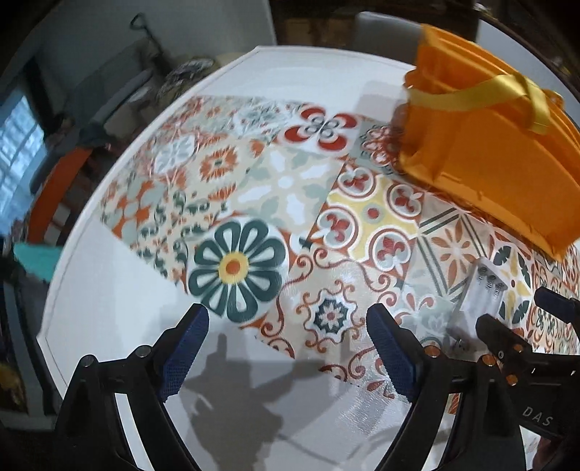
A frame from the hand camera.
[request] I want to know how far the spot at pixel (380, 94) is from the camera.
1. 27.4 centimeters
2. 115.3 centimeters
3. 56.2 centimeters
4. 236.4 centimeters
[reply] 1.
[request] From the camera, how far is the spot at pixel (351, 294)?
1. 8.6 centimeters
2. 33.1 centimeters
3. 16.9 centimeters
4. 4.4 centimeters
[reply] 3.
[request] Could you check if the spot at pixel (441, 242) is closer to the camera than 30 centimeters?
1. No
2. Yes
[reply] 2.
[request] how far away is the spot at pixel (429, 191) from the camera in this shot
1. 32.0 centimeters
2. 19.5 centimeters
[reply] 2.
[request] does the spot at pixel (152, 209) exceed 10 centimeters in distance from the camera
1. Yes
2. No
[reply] 1.
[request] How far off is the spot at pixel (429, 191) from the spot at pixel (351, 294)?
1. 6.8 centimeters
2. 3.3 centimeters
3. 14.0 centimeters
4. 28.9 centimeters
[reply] 3.
